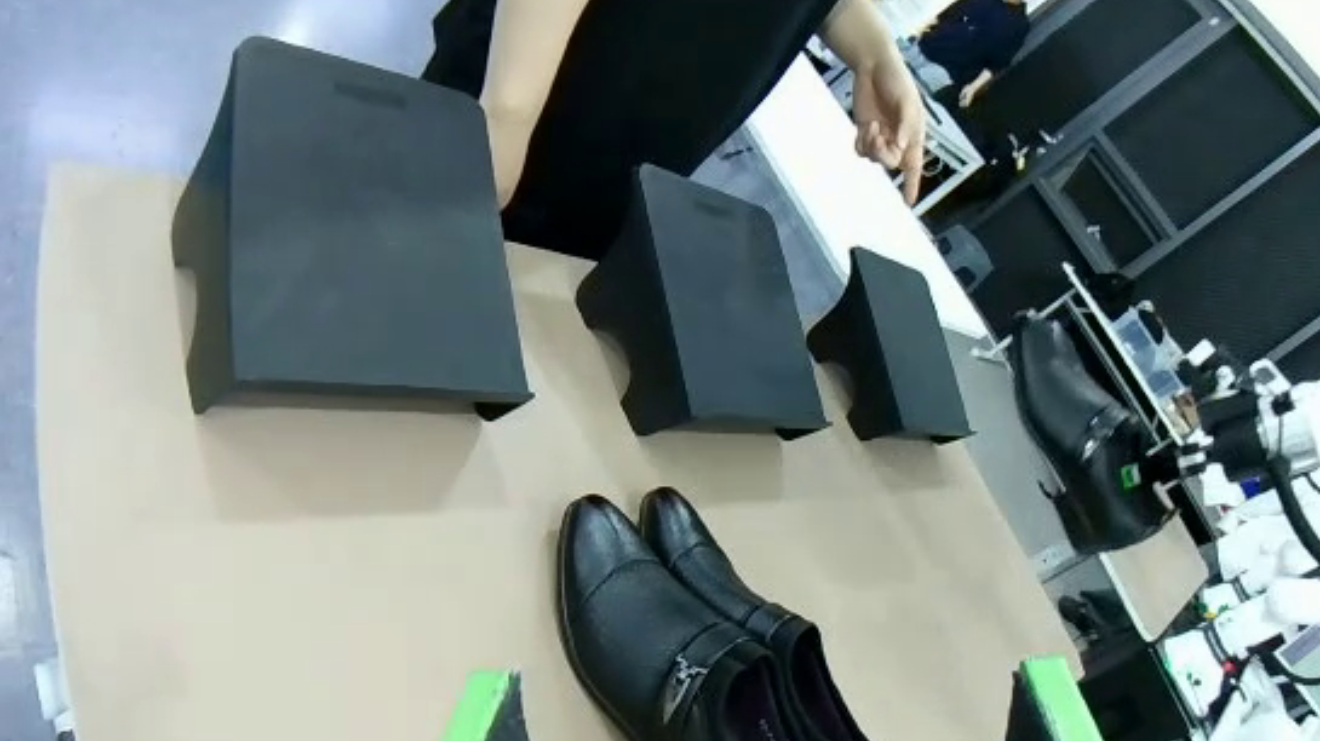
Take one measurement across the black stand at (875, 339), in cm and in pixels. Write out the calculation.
Actual size ≈ 23.5 cm
Opposite edges: (850, 259), (906, 437)
Size in the image = √((906 − 850)² + (437 − 259)²) = 187 px
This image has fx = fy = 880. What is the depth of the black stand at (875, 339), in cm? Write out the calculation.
Distance = focal length × actual size ÷ size in the image = 880 × 23.5 ÷ 187 = 110.6 cm
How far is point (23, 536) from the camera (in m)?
0.92
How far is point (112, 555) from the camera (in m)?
0.36
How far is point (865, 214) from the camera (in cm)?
166.1
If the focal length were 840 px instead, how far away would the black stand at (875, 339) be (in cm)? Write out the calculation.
Distance = focal length × actual size ÷ size in the image = 840 × 23.5 ÷ 187 = 105.6 cm
